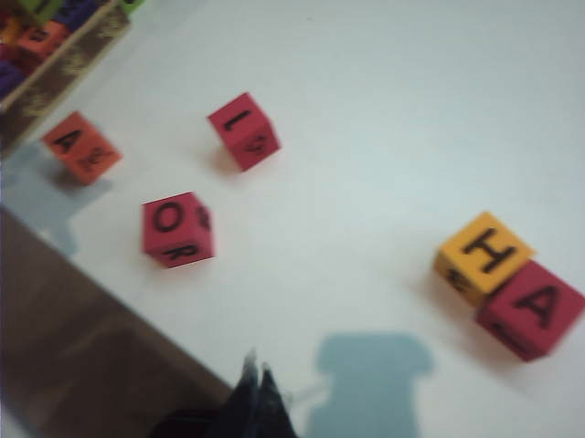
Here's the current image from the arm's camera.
Input: Along the approach direction, how far must the gripper still advance to reach the block at (530, 309)? Tell me briefly.
Output: Looks like 6.3 inches.
Input: The block at (530, 309) - right of the hand or not? Answer yes or no.
Output: yes
